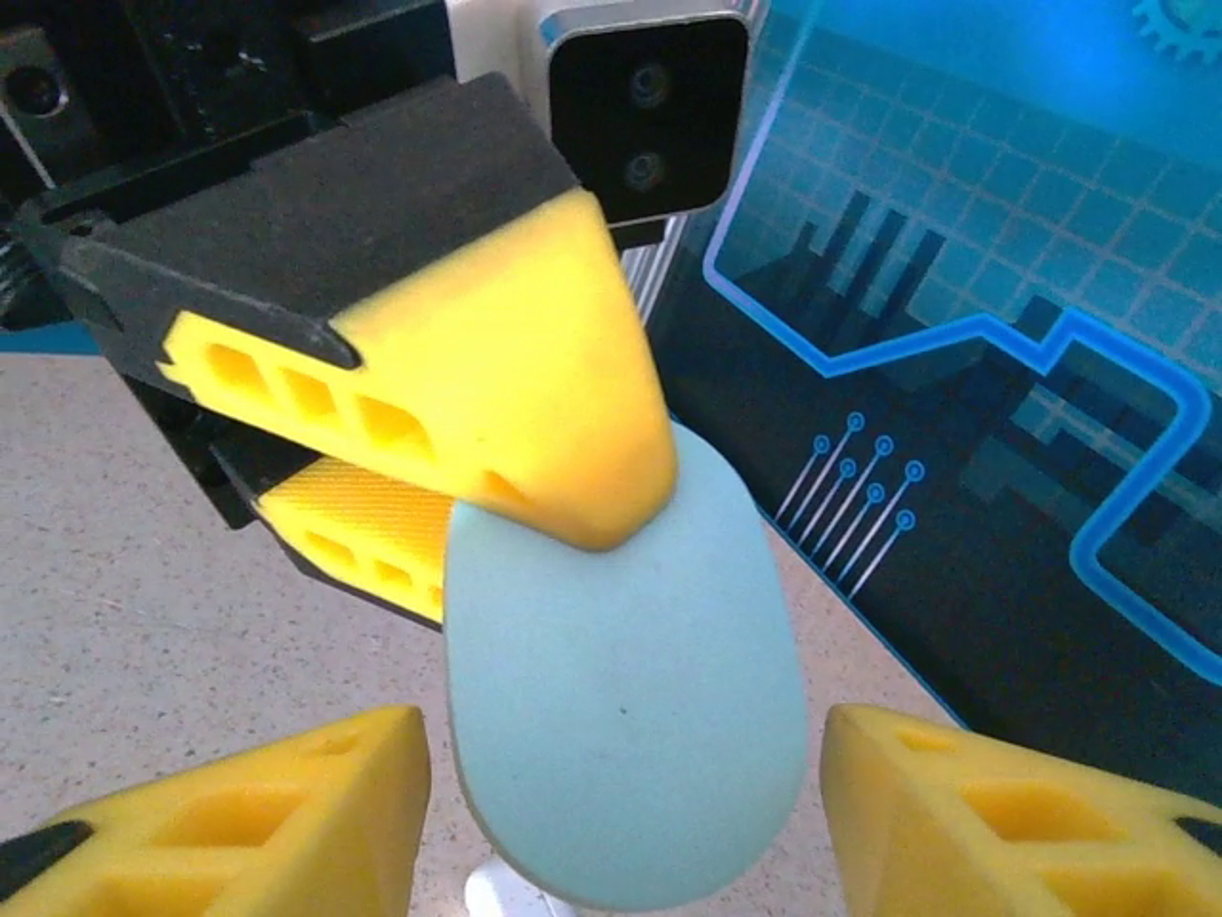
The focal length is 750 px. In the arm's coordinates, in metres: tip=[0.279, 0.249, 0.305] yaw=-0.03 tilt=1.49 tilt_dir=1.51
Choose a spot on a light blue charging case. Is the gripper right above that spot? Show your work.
Light blue charging case: at (631, 688)
Where the gripper would land: (624, 743)
Gap right in the picture: about -0.005 m
Gap up in the picture: about -0.005 m (measured parallel to the ground, though from here the point appears above the landing spot)
Picture right, in the arm's axes = (cos(yaw), sin(yaw)) = (cos(-0.03), sin(-0.03)) = (1.000, -0.030)
Picture up, in the arm's axes = (-sin(yaw), cos(yaw)) = (0.030, 1.000)
Move = gap right * picture right + gap up * picture up = -0.005 * (1.000, -0.030) + (-0.005) * (0.030, 1.000) = (-0.005, -0.005) m
Target = tip + move = (0.279, 0.249) + (-0.005, -0.005) = (0.274, 0.244) m
Distance to move = sqrt((-0.005)^2 + (-0.005)^2) = 0.007 m
Lined up (within 0.02 m)? 0.007 < 0.02, so yes
